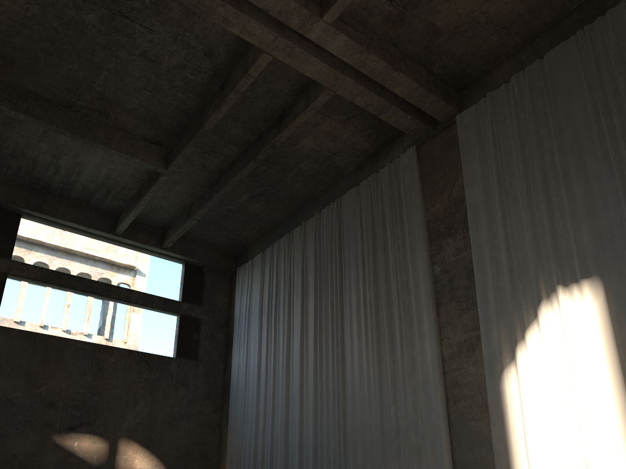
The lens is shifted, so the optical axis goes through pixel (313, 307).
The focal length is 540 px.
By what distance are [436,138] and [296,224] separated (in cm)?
510

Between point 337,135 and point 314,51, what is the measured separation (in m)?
2.80

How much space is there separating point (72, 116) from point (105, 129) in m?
0.70

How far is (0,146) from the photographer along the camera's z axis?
12.7 metres

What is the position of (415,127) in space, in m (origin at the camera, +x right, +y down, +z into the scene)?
(2.14, -3.75, 11.24)

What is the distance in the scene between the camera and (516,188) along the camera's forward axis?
30.1 ft

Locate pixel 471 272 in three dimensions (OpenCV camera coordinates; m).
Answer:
(2.87, -0.62, 9.74)

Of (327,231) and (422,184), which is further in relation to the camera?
(327,231)

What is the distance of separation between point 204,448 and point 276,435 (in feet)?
10.7

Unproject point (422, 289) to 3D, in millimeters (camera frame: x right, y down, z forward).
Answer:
(2122, -335, 10389)

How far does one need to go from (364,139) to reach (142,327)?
33.4m

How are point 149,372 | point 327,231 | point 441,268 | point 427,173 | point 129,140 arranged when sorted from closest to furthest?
point 441,268 → point 427,173 → point 129,140 → point 327,231 → point 149,372

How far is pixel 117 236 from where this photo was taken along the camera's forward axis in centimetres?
1543

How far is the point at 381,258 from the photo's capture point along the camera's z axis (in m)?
11.5

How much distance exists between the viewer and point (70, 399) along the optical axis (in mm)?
13671

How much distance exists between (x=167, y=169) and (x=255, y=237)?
4527mm

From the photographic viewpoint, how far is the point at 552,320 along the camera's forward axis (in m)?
8.14

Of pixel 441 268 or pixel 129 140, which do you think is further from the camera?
pixel 129 140

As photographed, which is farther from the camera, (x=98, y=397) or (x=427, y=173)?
(x=98, y=397)

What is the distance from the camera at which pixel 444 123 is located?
11104 mm

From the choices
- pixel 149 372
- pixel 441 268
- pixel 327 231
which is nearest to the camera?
pixel 441 268

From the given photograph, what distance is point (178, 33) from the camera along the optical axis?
31.9 ft

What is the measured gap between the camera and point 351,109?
1151 centimetres
